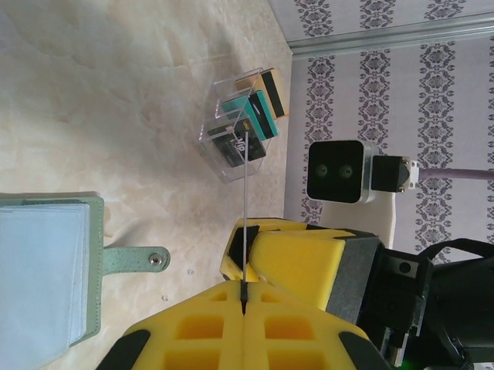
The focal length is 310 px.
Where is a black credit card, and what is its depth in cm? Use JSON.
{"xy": [230, 146], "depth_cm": 39.8}
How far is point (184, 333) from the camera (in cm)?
7.0
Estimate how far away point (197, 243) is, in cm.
37.4
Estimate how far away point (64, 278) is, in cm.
19.9
